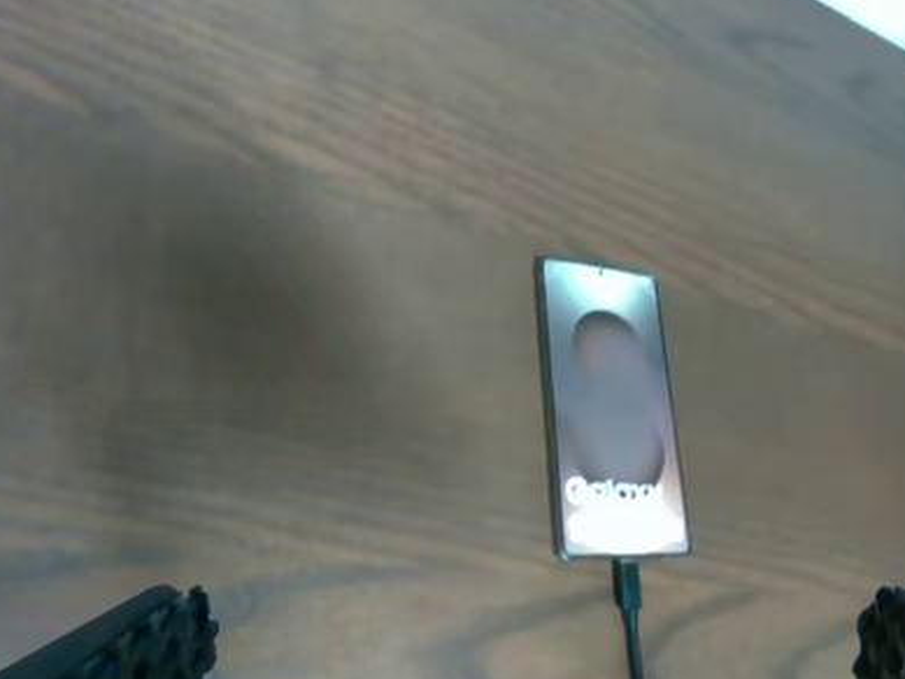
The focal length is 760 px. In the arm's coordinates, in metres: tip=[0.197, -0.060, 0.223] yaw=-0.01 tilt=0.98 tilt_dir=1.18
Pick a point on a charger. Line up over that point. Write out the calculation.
Charger: pixel (629, 589)
Going straight down, the gripper lands at: (230, 675)
Offset right in the picture: about 0.178 m
Offset up in the picture: about 0.045 m
Picture right, in the arm's axes = (cos(yaw), sin(yaw)) = (cos(-0.01), sin(-0.01)) = (1.000, -0.010)
Picture up, in the arm's axes = (-sin(yaw), cos(yaw)) = (0.010, 1.000)
Move = offset right * picture right + offset up * picture up = 0.178 * (1.000, -0.010) + 0.045 * (0.010, 1.000) = (0.178, 0.043) m
Goal = tip + move = (0.197, -0.060) + (0.178, 0.043) = (0.375, -0.017) m
Length of the move = sqrt(0.178^2 + 0.043^2) = 0.183 m
Lined up to begin with (within 0.02 m)? 0.183 >= 0.02, so no
